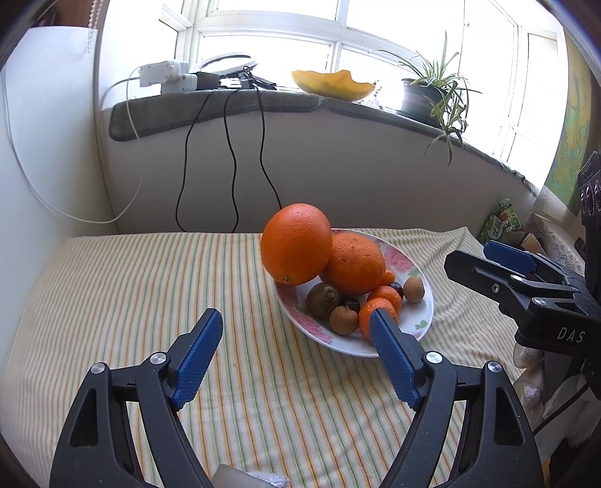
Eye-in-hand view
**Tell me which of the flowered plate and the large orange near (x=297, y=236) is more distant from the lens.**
the flowered plate

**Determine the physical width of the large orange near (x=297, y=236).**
around 61 millimetres

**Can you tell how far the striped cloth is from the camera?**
around 148 millimetres

